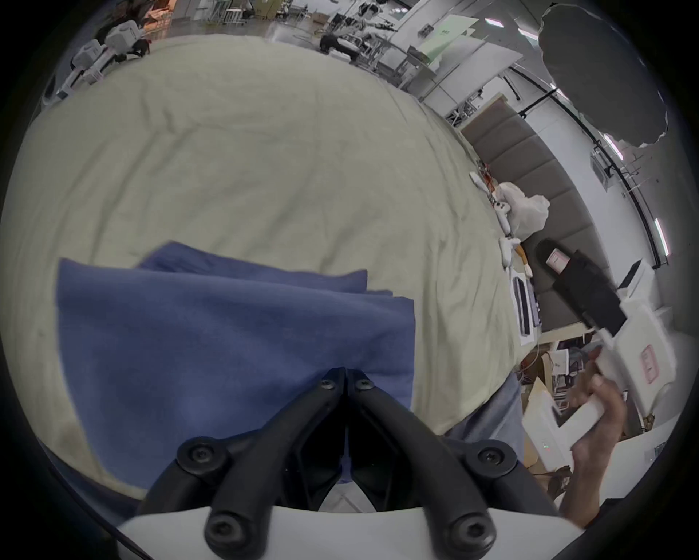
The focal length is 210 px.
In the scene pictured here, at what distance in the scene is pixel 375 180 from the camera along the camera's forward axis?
239 millimetres

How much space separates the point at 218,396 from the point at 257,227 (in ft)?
0.384

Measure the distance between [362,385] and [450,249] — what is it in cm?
25.3

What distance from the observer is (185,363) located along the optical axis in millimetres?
83

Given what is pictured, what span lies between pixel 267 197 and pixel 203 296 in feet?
0.322

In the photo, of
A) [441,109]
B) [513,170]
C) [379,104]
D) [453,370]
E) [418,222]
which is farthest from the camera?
[441,109]

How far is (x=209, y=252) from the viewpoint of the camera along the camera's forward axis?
11.8 centimetres

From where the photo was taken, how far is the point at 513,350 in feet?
1.018

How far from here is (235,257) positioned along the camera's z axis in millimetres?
127

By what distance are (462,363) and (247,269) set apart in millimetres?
245

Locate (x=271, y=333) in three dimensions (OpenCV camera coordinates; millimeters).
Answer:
(-44, 30, 109)

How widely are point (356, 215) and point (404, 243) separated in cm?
6.3

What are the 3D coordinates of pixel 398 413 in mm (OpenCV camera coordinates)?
(18, 50, 66)

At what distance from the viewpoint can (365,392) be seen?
0.266ft

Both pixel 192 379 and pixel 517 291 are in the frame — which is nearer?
pixel 192 379

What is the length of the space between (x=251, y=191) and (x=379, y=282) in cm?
13.6

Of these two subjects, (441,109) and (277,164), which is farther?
(441,109)

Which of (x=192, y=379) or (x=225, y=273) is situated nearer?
(x=192, y=379)

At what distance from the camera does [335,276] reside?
0.162 metres

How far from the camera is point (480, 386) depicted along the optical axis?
0.222 meters

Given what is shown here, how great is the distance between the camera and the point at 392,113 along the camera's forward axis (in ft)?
1.285

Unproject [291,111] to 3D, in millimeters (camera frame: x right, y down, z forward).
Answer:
(-79, -232, 212)

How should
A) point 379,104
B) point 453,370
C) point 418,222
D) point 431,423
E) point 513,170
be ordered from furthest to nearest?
1. point 513,170
2. point 379,104
3. point 418,222
4. point 453,370
5. point 431,423
